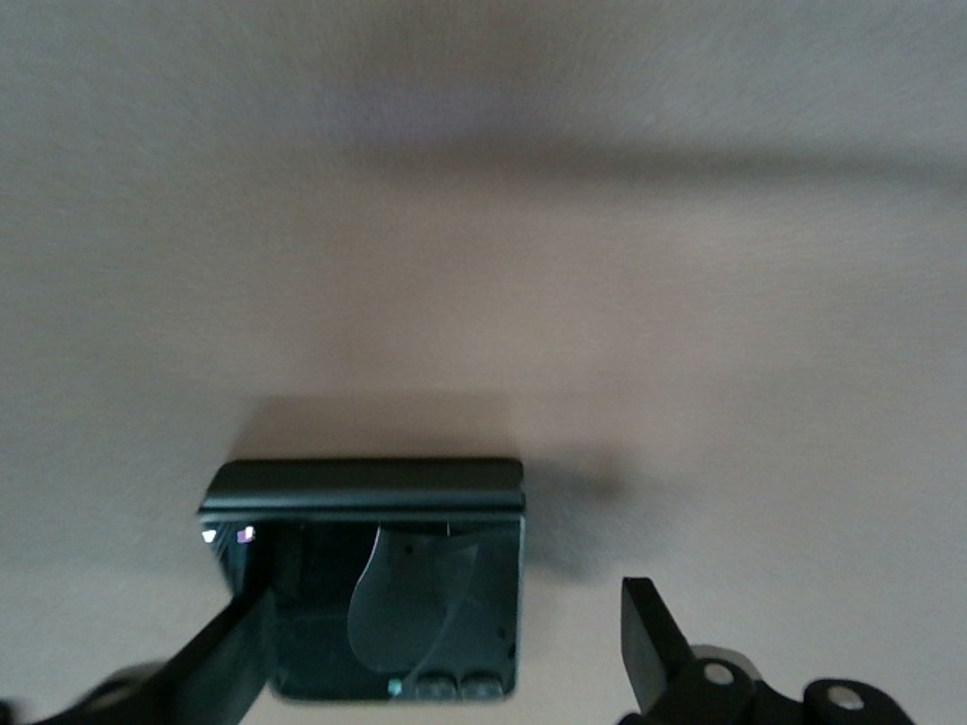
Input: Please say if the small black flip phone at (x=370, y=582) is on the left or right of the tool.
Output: From what I can see, left.
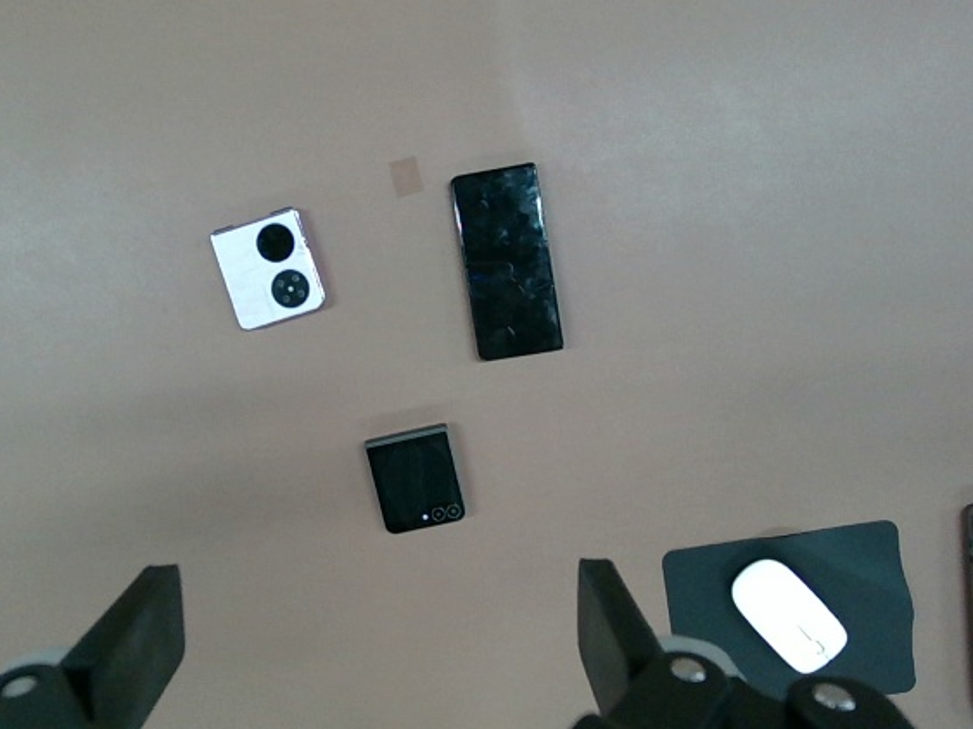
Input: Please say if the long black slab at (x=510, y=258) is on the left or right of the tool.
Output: From what I can see, right.
